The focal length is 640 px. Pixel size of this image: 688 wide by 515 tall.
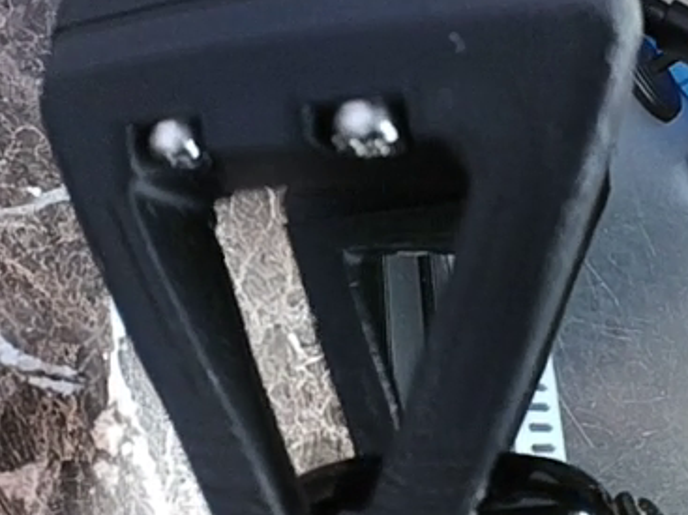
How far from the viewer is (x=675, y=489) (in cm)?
35.3

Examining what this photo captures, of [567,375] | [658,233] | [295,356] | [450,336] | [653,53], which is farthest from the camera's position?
[653,53]

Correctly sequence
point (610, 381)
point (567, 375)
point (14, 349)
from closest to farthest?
point (14, 349), point (567, 375), point (610, 381)

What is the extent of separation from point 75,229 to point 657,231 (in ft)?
1.397

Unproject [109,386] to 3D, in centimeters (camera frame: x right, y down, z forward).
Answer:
(-7.8, 4.3, 20.3)

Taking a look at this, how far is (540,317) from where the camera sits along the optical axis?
0.180 ft

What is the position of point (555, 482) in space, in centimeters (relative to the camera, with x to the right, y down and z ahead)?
(2.8, 3.1, 8.1)

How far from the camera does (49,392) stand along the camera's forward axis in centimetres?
19.0

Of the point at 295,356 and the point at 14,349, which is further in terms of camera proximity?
the point at 295,356

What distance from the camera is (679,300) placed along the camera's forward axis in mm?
450

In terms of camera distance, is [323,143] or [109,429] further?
[109,429]

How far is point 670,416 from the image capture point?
381 mm

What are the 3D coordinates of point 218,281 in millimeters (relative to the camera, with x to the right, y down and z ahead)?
(-15, 3, 74)

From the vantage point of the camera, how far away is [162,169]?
0.219 ft

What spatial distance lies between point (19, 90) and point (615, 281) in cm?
36.3

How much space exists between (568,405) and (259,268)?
184mm

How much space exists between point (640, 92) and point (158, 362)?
1.945 ft

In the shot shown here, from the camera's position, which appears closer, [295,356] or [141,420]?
[141,420]

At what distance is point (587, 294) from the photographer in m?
0.376

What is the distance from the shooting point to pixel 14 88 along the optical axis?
8.58 inches

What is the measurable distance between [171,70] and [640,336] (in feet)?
1.325

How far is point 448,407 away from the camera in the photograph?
0.059 metres

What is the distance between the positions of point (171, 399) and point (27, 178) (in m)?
0.174
